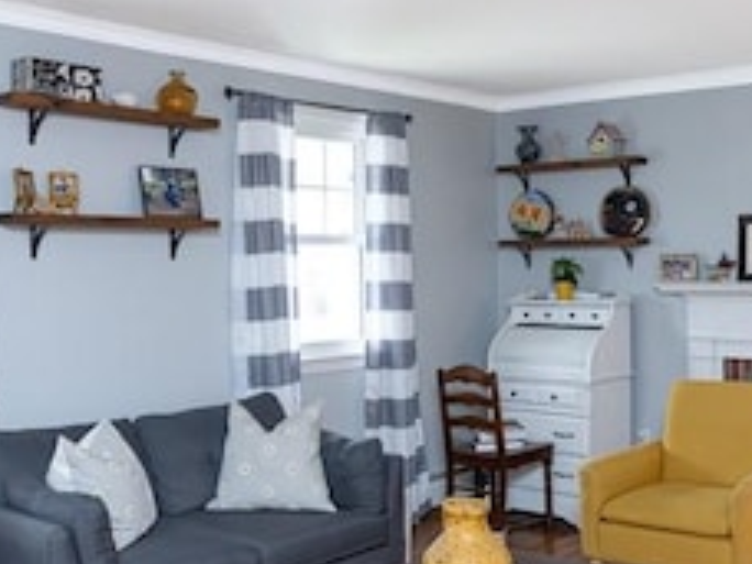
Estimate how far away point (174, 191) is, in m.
4.672
